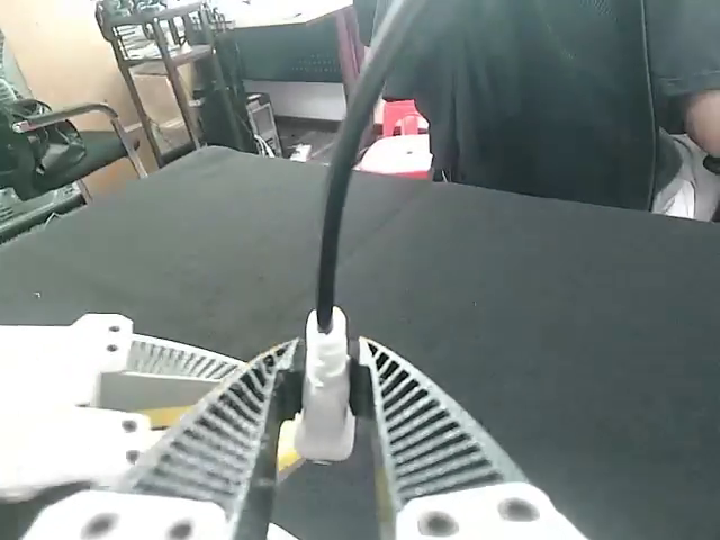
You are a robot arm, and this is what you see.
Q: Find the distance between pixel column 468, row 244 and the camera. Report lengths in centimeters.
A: 40.2 cm
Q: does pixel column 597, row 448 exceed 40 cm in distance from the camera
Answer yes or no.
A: No
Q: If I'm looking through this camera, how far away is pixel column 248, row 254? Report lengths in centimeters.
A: 43.6 cm
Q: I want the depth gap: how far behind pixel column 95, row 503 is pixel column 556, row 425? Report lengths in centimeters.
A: 20.1 cm
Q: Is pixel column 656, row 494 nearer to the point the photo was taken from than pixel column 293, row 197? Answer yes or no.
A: Yes
